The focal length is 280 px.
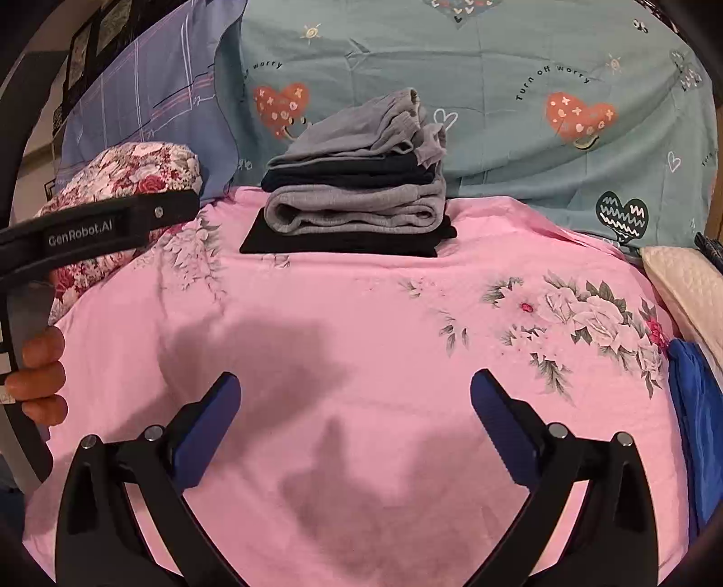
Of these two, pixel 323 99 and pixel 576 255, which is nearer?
pixel 576 255

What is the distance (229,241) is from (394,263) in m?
0.27

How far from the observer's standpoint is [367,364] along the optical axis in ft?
0.76

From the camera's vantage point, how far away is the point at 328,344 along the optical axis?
9.81 inches

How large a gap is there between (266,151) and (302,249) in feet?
1.30

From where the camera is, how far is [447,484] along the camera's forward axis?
142mm

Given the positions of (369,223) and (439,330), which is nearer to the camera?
(439,330)

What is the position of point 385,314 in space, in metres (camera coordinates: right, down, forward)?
(0.028, 0.021, 0.278)

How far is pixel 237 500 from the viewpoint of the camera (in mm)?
131

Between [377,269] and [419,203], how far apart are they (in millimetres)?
98

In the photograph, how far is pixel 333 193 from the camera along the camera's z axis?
1.067 feet

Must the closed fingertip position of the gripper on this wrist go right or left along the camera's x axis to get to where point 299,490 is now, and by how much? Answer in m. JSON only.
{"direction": "left", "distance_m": 0.038}

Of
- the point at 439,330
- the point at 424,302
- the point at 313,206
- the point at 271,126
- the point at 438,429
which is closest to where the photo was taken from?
the point at 438,429

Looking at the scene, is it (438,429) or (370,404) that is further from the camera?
(370,404)

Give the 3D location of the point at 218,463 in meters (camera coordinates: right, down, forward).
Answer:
(-0.099, 0.121, 0.152)

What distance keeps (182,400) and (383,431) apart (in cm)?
17.1

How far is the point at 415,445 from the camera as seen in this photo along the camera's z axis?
16.8 cm

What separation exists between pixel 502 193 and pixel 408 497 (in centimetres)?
48.2

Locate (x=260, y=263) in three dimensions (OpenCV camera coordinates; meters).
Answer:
(-0.131, -0.041, 0.357)

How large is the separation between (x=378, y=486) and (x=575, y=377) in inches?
8.02

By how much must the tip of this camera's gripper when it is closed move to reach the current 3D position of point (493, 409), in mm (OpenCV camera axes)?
(49, 6, -43)

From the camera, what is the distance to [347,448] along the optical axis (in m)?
0.17

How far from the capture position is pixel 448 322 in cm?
26.5

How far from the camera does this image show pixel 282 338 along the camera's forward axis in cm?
25.5

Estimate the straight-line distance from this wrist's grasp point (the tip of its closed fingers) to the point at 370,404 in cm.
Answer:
8.5

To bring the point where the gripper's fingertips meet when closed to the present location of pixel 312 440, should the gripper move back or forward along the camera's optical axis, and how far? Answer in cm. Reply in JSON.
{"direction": "forward", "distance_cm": 4.5}

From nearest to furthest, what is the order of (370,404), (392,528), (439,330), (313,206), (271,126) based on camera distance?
(392,528)
(370,404)
(439,330)
(313,206)
(271,126)
